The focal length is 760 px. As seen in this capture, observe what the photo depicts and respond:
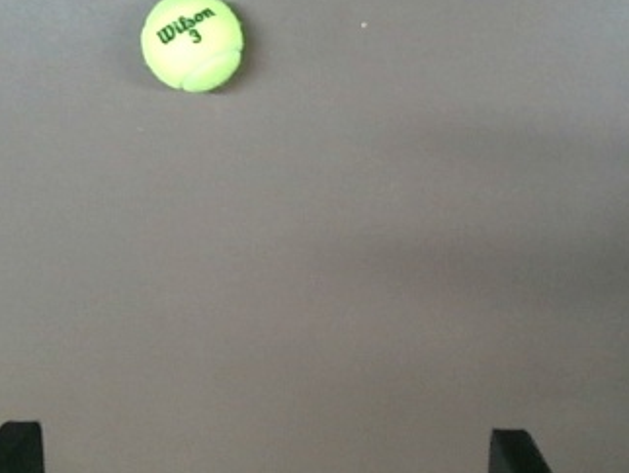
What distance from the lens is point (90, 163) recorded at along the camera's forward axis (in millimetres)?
574

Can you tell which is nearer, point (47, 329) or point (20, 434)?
point (20, 434)

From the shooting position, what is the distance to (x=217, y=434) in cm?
63.0

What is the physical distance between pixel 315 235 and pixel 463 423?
0.656 feet

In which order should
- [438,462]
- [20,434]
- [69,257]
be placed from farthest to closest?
[438,462] > [69,257] > [20,434]

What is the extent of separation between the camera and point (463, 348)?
24.22 inches

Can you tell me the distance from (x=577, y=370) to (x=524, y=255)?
0.108 meters

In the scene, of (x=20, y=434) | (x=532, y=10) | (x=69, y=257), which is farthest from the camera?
(x=69, y=257)

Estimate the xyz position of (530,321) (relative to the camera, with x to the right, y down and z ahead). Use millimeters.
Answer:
(173, 67, 610)

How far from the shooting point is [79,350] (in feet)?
2.004

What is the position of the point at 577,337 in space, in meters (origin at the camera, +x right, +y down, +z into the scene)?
(0.211, 0.080, 0.614)

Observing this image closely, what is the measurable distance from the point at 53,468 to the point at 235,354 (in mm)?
181

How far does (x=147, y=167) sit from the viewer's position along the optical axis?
57.5cm

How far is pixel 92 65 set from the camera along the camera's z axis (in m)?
0.556

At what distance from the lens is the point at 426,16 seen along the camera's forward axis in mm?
551

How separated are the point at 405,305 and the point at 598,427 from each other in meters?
0.194

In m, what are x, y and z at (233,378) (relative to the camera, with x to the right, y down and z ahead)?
(-0.065, 0.113, 0.618)

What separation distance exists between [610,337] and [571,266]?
0.069 m

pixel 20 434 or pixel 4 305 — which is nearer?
pixel 20 434

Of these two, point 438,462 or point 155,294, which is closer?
point 155,294

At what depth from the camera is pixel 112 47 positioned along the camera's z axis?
55.3 cm

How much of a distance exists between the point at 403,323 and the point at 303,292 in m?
0.083

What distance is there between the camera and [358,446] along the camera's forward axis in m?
0.635
